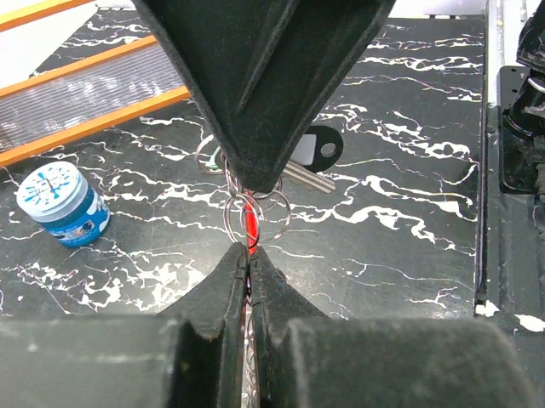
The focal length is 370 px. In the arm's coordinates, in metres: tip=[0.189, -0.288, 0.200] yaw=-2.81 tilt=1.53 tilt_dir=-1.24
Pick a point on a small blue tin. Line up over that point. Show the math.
Small blue tin: pixel (58, 199)
Going straight down, the gripper lands at: (283, 367)
Gap right in the picture ≈ -0.201 m
Gap up in the picture ≈ 0.141 m
Picture right, in the arm's axes = (cos(yaw), sin(yaw)) = (cos(-2.81), sin(-2.81)) = (-0.946, -0.326)
Picture up, in the arm's axes = (-sin(yaw), cos(yaw)) = (0.326, -0.946)
Move = gap right × picture right + gap up × picture up = -0.201 × (-0.946, -0.326) + 0.141 × (0.326, -0.946) = (0.236, -0.068) m
Target = tip + move = (0.189, -0.288) + (0.236, -0.068) = (0.425, -0.356) m
Length of the move = √(0.236² + (-0.068)²) = 0.246 m
Lined up to begin with (within 0.02 m)? 0.246 ≥ 0.02, so no
